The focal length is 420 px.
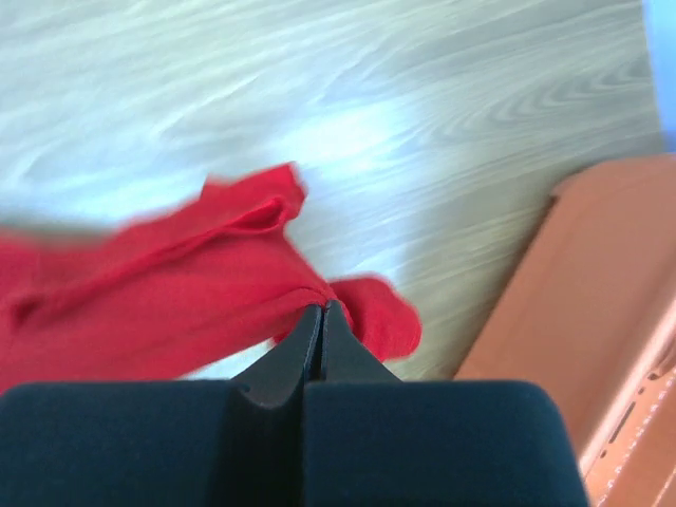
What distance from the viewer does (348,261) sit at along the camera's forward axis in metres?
0.367

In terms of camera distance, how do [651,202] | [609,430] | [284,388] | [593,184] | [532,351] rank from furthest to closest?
[593,184], [532,351], [651,202], [609,430], [284,388]

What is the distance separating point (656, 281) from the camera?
0.764ft

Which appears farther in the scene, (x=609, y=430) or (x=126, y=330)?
(x=126, y=330)

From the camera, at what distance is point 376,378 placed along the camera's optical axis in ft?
0.265

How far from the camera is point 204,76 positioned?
1.066 feet

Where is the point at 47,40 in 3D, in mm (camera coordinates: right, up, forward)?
(-219, 160, 305)

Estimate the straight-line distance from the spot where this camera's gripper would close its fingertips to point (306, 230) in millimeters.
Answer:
213

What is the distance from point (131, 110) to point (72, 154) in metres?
0.058

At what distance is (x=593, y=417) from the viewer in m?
0.229

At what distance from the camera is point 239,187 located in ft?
1.070

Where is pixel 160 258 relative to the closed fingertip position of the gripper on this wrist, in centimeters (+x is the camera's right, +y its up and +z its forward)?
(-12.0, 1.8, 13.9)

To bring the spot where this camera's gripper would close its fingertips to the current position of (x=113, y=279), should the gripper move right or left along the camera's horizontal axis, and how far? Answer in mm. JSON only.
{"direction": "left", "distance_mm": 155}

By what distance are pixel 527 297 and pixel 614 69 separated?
0.232 m

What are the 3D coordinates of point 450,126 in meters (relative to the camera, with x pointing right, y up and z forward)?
(0.096, 0.113, 0.361)

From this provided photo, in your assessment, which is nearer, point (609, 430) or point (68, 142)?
point (609, 430)

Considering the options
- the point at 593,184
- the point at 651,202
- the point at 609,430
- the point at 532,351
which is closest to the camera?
the point at 609,430

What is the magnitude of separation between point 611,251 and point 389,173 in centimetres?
17.7

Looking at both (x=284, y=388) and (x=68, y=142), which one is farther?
(x=68, y=142)

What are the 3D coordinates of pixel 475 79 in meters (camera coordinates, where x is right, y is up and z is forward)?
(0.117, 0.153, 0.358)

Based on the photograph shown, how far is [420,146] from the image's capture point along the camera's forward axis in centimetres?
36.0

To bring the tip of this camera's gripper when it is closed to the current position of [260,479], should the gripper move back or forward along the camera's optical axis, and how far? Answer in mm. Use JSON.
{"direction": "back", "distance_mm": 96}

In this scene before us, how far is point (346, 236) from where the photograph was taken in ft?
1.191

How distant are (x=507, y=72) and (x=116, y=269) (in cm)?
35.6

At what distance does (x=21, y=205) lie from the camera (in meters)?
0.321

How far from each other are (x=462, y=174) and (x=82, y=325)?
324mm

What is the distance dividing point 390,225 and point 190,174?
17.3 centimetres
